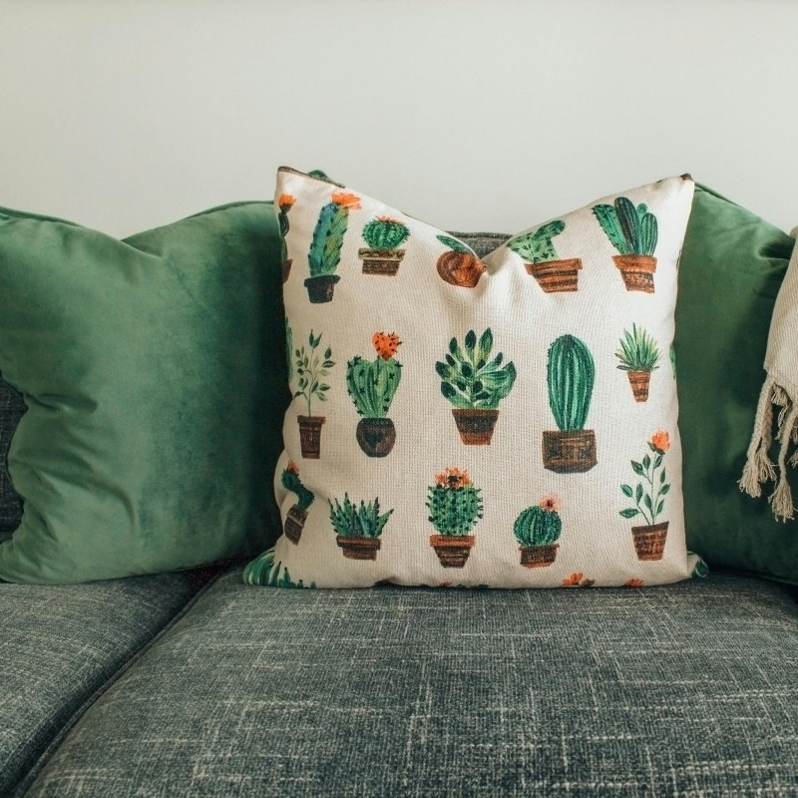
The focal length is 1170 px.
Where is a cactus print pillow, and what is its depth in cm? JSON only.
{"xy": [480, 399], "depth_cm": 122.8}
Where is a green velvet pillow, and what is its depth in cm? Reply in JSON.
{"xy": [732, 394], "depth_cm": 131.6}
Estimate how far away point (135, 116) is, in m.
1.71
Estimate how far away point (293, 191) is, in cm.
131.8
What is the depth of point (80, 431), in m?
1.28
